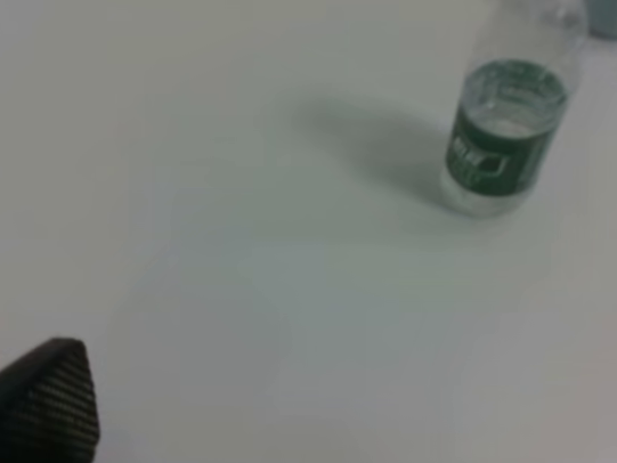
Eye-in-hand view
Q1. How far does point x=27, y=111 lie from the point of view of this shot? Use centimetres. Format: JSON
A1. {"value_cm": 46.1}

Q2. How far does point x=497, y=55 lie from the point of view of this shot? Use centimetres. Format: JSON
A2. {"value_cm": 34.1}

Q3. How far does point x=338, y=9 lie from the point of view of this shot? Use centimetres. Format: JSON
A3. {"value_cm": 53.1}

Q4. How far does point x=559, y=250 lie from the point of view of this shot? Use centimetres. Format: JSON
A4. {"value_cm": 39.8}

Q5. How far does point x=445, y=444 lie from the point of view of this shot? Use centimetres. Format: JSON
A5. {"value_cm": 32.9}

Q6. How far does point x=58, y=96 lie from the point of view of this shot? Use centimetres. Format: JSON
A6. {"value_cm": 47.0}

